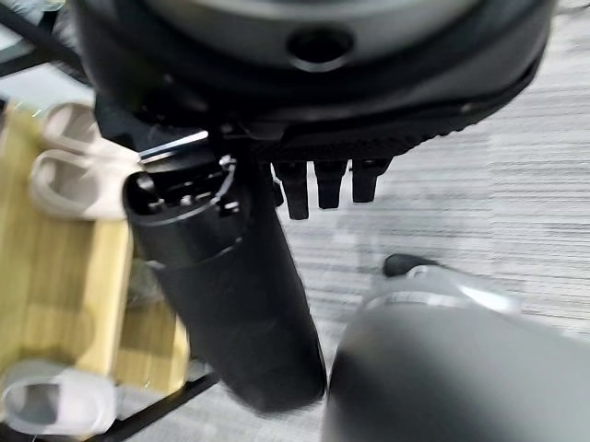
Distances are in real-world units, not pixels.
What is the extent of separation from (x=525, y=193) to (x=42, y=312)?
2.943ft

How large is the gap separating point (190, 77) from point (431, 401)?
12.6 cm

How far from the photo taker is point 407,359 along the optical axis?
0.095 meters

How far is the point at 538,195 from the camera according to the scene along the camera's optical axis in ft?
1.714

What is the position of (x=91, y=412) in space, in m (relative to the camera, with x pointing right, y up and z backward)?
(-0.289, -0.261, -0.389)

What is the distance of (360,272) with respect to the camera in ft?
1.982

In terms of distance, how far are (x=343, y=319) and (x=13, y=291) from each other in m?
0.613

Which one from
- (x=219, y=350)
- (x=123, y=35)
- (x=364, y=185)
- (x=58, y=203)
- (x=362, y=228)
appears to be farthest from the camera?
(x=362, y=228)

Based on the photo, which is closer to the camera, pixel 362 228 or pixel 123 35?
pixel 123 35

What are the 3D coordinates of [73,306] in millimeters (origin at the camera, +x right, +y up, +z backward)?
(-365, -127, -454)

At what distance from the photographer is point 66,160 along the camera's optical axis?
0.443 meters

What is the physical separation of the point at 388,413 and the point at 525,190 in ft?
2.045

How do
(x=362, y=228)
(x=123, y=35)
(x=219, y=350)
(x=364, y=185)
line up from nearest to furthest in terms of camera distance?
(x=123, y=35) → (x=219, y=350) → (x=364, y=185) → (x=362, y=228)

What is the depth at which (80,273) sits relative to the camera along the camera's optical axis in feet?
1.515

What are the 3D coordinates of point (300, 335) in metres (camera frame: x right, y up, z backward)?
(0.002, -0.030, -0.077)

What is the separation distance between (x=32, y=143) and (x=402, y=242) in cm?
71.4

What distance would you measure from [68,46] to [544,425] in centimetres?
53.1

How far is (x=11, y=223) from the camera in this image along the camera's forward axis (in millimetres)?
470

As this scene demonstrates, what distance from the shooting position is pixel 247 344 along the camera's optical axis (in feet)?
0.229

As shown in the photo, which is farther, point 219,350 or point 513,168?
point 513,168

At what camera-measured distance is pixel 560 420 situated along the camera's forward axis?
10.3cm

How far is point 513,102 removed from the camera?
0.559 meters

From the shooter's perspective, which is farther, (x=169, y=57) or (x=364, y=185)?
(x=364, y=185)
